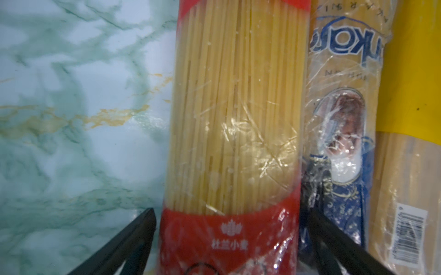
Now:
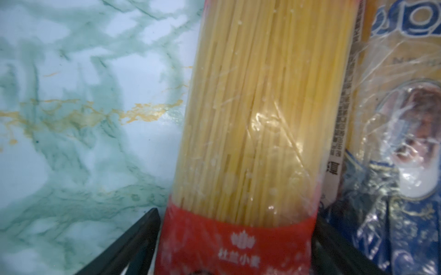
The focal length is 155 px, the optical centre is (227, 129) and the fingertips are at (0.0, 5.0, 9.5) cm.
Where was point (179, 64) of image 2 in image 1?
[145, 71]
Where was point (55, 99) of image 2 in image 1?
[10, 105]
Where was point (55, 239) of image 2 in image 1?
[9, 252]
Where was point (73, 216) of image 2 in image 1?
[30, 226]
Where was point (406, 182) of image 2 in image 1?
[336, 170]
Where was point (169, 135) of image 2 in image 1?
[136, 139]
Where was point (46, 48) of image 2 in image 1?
[1, 53]
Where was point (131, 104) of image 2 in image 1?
[96, 110]
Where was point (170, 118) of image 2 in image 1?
[136, 123]
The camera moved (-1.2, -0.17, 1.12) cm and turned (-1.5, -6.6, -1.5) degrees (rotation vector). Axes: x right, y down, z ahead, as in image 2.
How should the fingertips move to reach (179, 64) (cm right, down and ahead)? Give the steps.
Same point in image 1: (145, 71)
Lens distortion: small
Without the rotation = (145, 71) rotated by (1.5, 6.6, 1.5) degrees = (167, 68)
Shift in x = 167 - 179 = -12 px
Pixels from centre = 167 - 227 = -60 px
Depth = (focal length * move right - pixels from centre * move ahead) / shift = (155 * (-1.2) - (-60) * 1.12) / (-12) = (-186 - (-67.2)) / (-12) = -118.8 / (-12) = 9.9 cm
Right of the camera ≈ -3.1 cm
Down from the camera ≈ -3.9 cm
Offset = (right, down, depth) - fingertips = (-3.1, -3.9, 9.9) - (0.0, 5.0, 9.5) = (-3.1, -8.9, 0.4) cm
Between the fingers? no
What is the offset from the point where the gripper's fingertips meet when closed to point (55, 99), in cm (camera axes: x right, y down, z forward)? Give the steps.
Same point in image 1: (10, 105)
Lens distortion: small
Without the rotation = (10, 105) rotated by (1.5, 6.6, 1.5) degrees = (56, 100)
Shift in x = 56 - 55 = 1 px, too small to triangulate
Depth by eye ≈ 9.1 cm
Right of the camera ≈ -10.2 cm
Down from the camera ≈ -1.6 cm
Offset = (right, down, depth) - fingertips = (-10.2, -1.6, 9.1) - (0.0, 5.0, 9.5) = (-10.2, -6.6, -0.4) cm
Between the fingers? no
